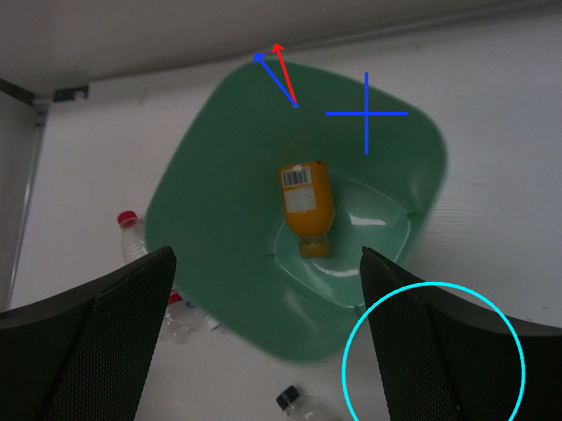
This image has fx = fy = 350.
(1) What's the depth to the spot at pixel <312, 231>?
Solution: The spot at pixel <312, 231> sits about 44.5 cm away.
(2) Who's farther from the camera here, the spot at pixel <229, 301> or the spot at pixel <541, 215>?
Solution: The farther one is the spot at pixel <541, 215>.
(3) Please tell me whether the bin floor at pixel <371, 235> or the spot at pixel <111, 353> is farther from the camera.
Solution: My answer is the bin floor at pixel <371, 235>.
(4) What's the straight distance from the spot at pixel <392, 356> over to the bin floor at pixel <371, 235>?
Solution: Estimated: 37.7 cm.
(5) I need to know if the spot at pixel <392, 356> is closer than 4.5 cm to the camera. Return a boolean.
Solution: false
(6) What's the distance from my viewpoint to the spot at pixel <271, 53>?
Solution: Its depth is about 59.9 cm.
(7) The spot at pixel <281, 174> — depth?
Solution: 43.2 cm or so.
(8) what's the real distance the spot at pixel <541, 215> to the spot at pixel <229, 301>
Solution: They're about 38.7 cm apart.
